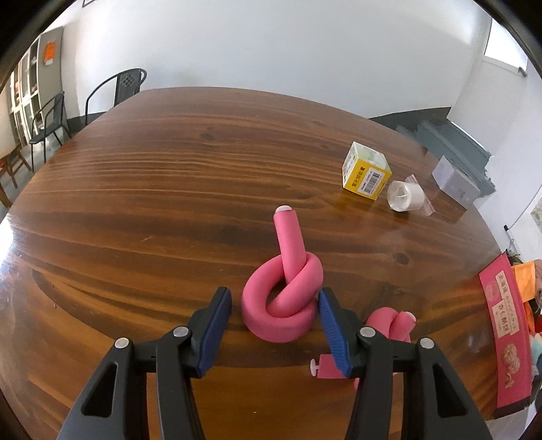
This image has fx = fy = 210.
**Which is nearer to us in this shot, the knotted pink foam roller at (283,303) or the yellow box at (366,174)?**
the knotted pink foam roller

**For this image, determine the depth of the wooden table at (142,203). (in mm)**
about 161 mm

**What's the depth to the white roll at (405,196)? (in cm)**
about 20.3 cm

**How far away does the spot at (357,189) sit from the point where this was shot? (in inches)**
about 8.7 in

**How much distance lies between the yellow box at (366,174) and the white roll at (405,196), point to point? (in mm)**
about 55 mm

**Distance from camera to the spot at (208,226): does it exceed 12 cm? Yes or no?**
yes

